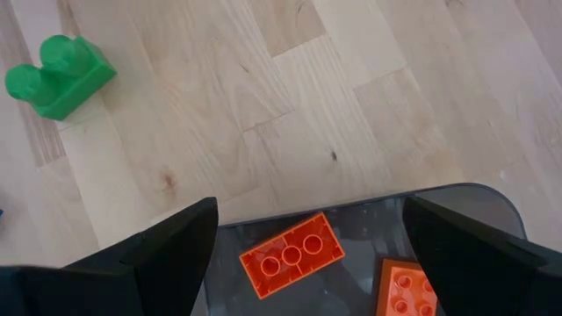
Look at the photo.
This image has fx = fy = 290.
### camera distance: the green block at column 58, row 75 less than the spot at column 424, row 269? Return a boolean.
false

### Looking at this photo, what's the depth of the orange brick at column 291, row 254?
Roughly 187mm.

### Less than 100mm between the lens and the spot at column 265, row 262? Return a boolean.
false

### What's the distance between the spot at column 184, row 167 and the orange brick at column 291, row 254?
I get 105mm.

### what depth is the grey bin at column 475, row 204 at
203mm or so.

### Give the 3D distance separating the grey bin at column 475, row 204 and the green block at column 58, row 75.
Close to 317mm.

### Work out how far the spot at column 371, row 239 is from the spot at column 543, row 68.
I'd say 179mm.

